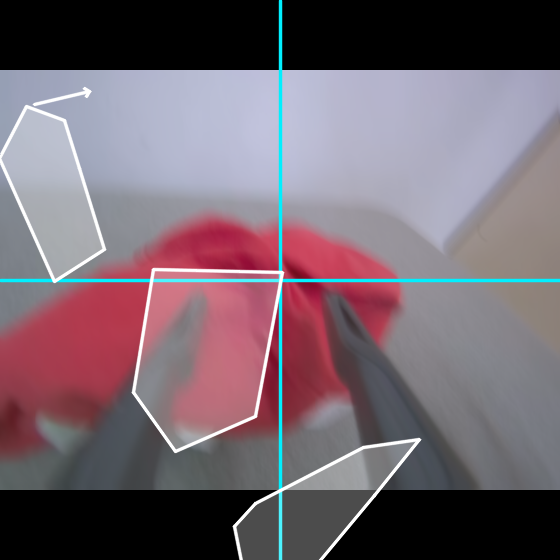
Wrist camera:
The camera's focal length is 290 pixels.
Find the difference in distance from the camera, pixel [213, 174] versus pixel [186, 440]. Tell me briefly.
Pixel [213, 174] is farther from the camera than pixel [186, 440] by 385 mm.
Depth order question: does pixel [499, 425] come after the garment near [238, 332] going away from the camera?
yes
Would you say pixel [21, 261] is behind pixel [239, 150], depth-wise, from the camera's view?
no
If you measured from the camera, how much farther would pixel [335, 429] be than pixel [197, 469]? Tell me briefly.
How much farther pixel [335, 429] is than pixel [197, 469] from the camera: 51 mm.
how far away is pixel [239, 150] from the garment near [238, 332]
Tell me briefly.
Going straight from the garment near [238, 332] to pixel [239, 150] covers 487 mm.
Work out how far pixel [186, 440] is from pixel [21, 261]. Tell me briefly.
The estimated distance from pixel [21, 261] to pixel [186, 440] is 167 mm.
